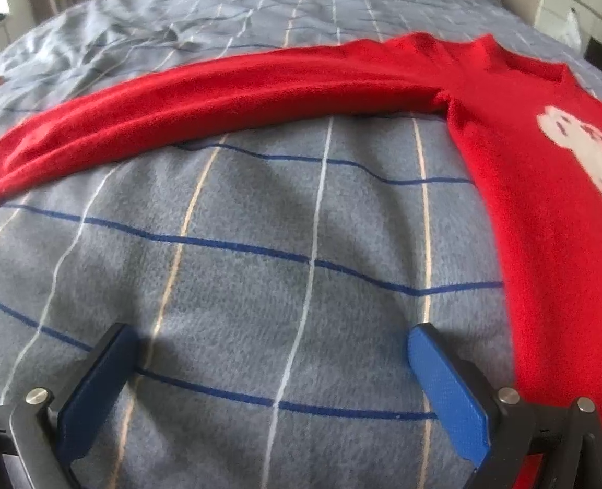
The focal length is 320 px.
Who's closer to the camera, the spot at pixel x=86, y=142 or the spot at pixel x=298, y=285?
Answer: The spot at pixel x=298, y=285
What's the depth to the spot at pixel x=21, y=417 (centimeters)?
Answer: Approx. 4.3 cm
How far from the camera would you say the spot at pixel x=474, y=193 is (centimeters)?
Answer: Approx. 13.1 cm
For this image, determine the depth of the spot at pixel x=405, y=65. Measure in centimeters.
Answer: Approx. 21.7 cm
